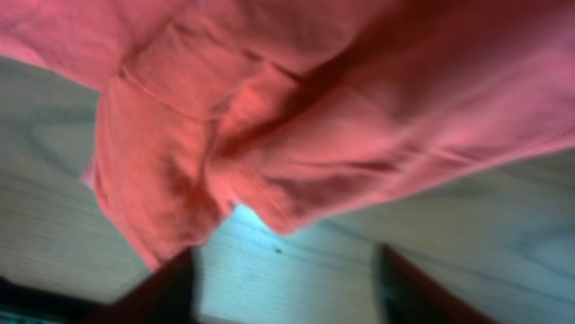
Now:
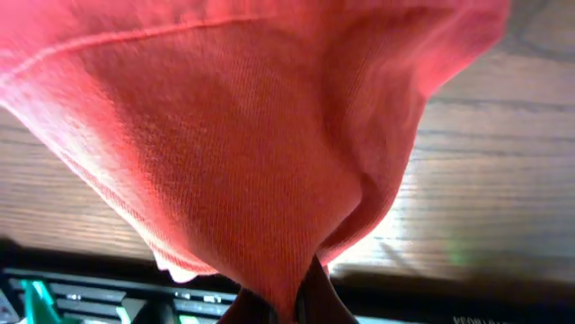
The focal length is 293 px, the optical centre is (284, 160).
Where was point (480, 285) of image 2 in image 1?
out of view
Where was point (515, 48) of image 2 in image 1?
[514, 253]
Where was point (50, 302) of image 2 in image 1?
out of view
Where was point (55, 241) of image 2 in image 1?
[60, 284]
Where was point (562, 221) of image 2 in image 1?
out of view
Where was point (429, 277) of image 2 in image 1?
out of view
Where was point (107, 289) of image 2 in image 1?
out of view
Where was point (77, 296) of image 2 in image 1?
out of view
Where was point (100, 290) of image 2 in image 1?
out of view
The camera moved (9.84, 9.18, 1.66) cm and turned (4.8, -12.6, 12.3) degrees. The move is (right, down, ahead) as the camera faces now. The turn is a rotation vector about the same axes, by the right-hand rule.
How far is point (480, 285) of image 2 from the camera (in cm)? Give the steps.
Match in image 1: out of view, so can't triangulate
Depth by eye ≈ 19.7 cm
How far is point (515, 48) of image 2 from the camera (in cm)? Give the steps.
Match in image 1: (514, 253)
Lens distortion: small
With the camera's turn undone = (514, 253) rotated by (-4.8, 12.6, -12.3) degrees = (676, 234)
Parallax in y = 234 - 48 = 186 px
Pixels from centre = 234 - 160 = 74 px
Depth = (focal length × move down - pixels from centre × move ahead) / parallax = (293 × 9.18 - 74 × 1.66) / 186 = (2689.74 - 122.84) / 186 = 2566.9 / 186 = 13.8 cm
